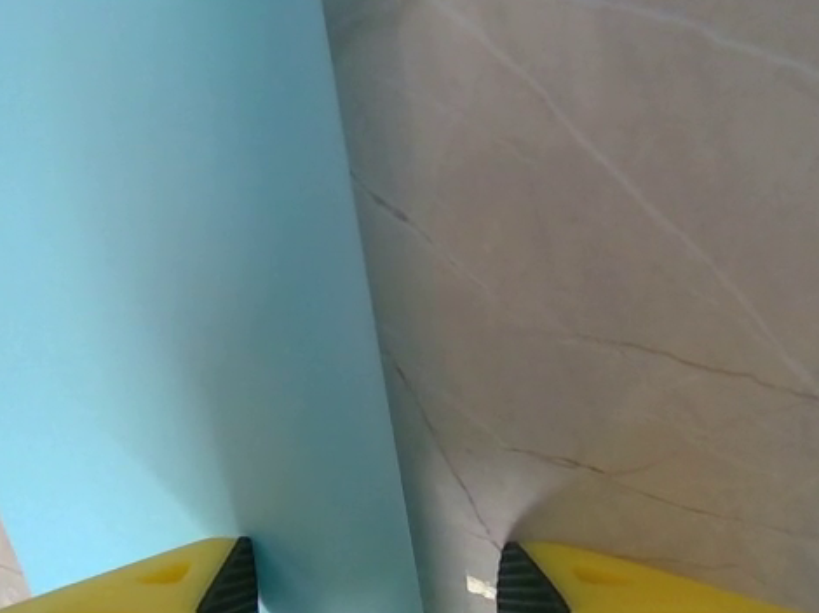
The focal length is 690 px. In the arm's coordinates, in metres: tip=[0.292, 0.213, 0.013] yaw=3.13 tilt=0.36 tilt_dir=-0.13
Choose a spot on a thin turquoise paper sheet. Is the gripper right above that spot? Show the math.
Thin turquoise paper sheet: at (84, 133)
Where the gripper would land: (390, 555)
Offset right in the image ≈ -0.040 m
Offset up in the image ≈ 0.056 m
Image right, in the arm's axes = (cos(yaw), sin(yaw)) = (cos(3.13), sin(3.13)) = (-1.000, 0.012)
Image up, in the arm's axes = (-sin(yaw), cos(yaw)) = (-0.012, -1.000)
Move = offset right × image right + offset up × image up = -0.040 × (-1.000, 0.012) + 0.056 × (-0.012, -1.000) = (0.039, -0.056) m
Target = tip + move = (0.292, 0.213) + (0.039, -0.056) = (0.331, 0.157) m
Length of the move = √(0.039² + (-0.056)²) = 0.068 m
Lined up (within 0.02 m)? 0.068 ≥ 0.02, so no
